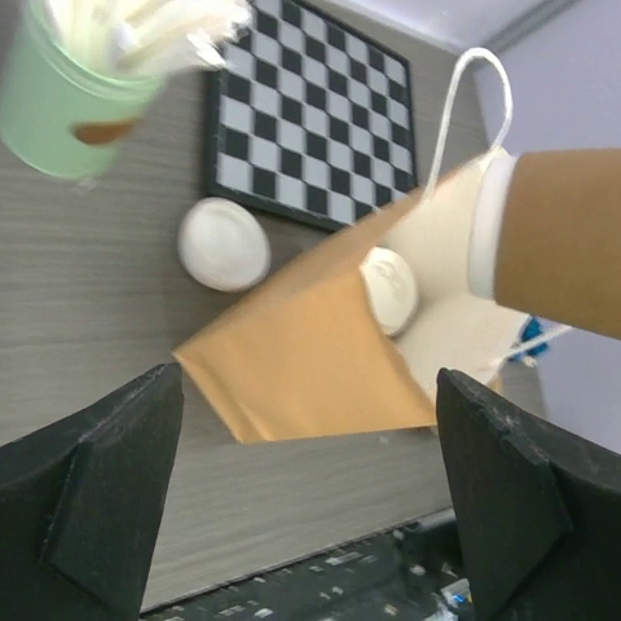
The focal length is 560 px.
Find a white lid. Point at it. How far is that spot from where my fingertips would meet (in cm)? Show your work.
Where the fingertips would meet: at (307, 381), depth: about 14.9 cm
White lid: at (223, 238), depth: about 55.4 cm
Ahead = object depth - fingertip depth = 55.4 - 14.9 = 40.5 cm
Right of the fingertips: about -9.0 cm
Down from the fingertips: about -9.2 cm
Total distance = sqrt(ahead^2 + right^2 + down^2) = sqrt(40.5^2 + (-9.0)^2 + (-9.2)^2) = 42.5 cm
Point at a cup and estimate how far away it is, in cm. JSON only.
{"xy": [67, 109], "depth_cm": 40.9}
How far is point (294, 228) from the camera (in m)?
0.646
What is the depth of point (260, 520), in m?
0.542
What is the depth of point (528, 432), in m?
0.097
